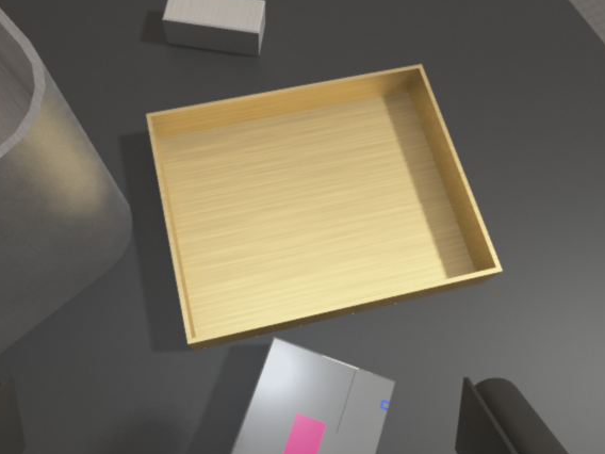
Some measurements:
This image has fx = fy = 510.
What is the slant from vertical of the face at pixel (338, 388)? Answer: 90°.
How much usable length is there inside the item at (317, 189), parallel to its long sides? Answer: 0.139 meters.
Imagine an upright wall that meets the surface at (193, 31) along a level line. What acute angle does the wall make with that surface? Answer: 0°.
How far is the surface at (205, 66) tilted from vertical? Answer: 90°.
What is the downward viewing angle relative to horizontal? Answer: 69°.
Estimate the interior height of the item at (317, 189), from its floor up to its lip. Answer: 0.020 meters.
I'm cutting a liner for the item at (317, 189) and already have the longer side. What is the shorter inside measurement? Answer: 0.110 meters.
